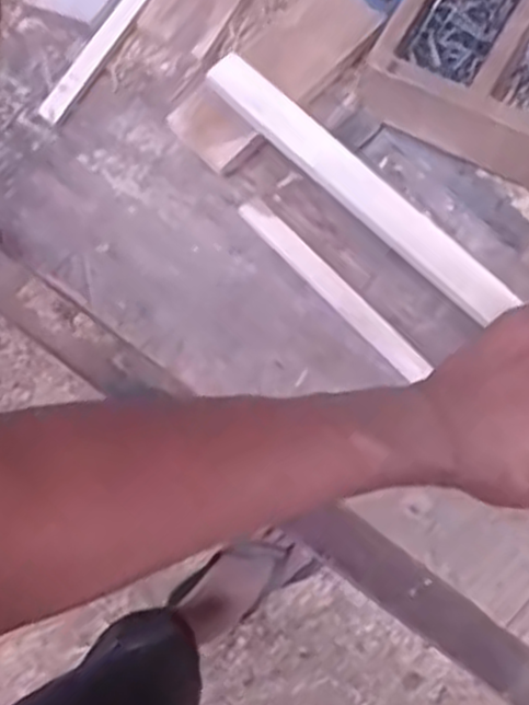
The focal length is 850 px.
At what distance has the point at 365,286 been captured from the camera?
737 millimetres

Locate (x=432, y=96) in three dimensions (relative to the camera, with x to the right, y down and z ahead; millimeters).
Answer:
(132, -202, 660)

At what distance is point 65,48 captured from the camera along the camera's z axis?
0.798 meters

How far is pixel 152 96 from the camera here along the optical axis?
78.8 centimetres

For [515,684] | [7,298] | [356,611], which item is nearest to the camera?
[515,684]

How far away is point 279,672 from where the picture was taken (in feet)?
4.496

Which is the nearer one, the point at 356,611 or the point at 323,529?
the point at 323,529

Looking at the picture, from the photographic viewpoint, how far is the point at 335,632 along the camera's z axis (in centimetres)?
137.3

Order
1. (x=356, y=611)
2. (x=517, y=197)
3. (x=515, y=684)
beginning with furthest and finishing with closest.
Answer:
1. (x=356, y=611)
2. (x=515, y=684)
3. (x=517, y=197)

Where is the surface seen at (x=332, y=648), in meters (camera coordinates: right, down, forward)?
(0.109, 0.473, 1.369)

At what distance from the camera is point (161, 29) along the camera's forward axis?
2.593ft

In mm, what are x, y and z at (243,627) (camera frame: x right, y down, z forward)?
(-33, 444, 1386)

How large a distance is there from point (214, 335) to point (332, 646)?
831 mm

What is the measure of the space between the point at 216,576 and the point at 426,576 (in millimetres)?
434

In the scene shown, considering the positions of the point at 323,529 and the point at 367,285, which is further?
the point at 323,529

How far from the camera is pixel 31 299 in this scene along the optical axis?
1.166m

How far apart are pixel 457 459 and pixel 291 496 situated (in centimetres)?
9.0

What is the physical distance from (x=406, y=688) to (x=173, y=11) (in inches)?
41.32

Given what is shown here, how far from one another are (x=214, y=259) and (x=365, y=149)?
6.63 inches

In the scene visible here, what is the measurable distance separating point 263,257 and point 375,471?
386 millimetres

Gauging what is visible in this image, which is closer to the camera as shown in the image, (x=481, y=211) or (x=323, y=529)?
(x=481, y=211)

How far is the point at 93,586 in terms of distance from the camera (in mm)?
336

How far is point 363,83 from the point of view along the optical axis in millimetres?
766
